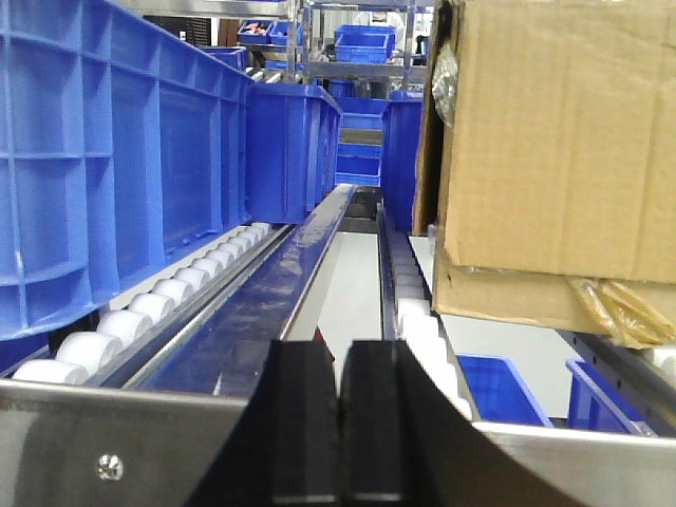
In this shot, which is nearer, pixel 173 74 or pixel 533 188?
pixel 533 188

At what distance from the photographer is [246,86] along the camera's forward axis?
0.611m

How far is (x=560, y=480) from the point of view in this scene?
20.3 cm

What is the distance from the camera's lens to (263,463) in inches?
2.96

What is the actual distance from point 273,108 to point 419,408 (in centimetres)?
57.7

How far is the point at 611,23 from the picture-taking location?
280 mm

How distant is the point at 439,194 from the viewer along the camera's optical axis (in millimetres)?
329

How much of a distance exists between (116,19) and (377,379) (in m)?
0.283

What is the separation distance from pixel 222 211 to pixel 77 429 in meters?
0.405

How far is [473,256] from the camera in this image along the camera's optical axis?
316mm

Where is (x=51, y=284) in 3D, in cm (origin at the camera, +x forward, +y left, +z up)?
(26.2, 14.1, -2.3)

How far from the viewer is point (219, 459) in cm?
7.6

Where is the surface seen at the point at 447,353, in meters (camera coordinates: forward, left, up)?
(0.309, -0.065, -0.068)

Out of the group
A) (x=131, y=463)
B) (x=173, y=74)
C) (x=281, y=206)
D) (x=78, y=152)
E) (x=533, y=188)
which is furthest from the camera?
(x=281, y=206)

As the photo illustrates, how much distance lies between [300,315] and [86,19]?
0.214 m

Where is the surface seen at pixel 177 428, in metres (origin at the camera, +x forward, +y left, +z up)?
(0.171, 0.051, -0.062)

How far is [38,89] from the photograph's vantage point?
241 mm

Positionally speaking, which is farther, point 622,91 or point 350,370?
point 622,91

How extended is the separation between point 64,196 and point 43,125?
0.124 ft

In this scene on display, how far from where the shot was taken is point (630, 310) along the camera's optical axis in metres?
0.312

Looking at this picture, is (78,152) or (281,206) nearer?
(78,152)

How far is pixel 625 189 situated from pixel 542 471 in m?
0.172

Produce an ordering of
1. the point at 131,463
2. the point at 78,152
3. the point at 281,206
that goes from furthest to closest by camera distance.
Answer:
1. the point at 281,206
2. the point at 78,152
3. the point at 131,463
